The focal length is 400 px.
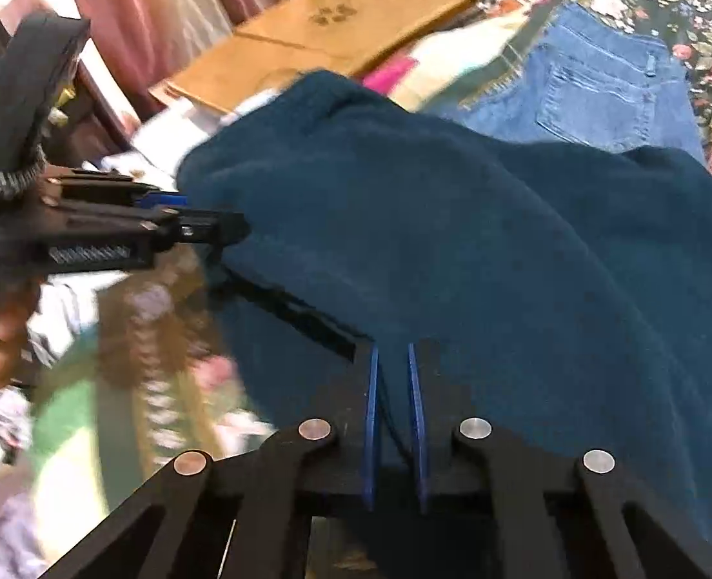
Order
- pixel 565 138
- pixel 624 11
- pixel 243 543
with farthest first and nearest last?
pixel 624 11 > pixel 565 138 > pixel 243 543

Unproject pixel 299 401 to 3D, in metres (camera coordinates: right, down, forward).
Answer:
(-0.022, 0.044, 0.151)

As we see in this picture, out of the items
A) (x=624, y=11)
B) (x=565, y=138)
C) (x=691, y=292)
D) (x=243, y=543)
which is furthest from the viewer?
(x=624, y=11)

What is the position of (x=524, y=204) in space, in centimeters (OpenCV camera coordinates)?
(7.3, -3.6, 15.8)

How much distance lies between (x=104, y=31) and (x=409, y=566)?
60.90 inches

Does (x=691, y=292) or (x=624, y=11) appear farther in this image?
(x=624, y=11)

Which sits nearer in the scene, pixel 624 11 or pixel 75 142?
pixel 624 11

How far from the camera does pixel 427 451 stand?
0.236ft

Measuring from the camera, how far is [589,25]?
1.114 ft

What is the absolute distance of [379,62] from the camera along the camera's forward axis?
1.558ft

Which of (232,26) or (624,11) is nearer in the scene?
(624,11)

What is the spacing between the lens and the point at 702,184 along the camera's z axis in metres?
0.147

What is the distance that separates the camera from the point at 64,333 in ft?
1.343

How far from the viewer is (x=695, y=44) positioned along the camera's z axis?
11.65 inches

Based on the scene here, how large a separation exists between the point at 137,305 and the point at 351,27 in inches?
19.34

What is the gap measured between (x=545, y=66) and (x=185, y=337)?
1.342 feet

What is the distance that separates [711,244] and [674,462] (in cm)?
11.9

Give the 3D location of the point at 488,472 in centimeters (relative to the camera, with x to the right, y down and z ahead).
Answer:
(2.3, 3.3, 6.4)

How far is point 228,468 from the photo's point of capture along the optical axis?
0.234ft

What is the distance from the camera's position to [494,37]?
39.6cm

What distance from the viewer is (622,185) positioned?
0.540ft

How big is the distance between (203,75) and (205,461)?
630 millimetres

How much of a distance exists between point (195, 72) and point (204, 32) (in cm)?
88.0
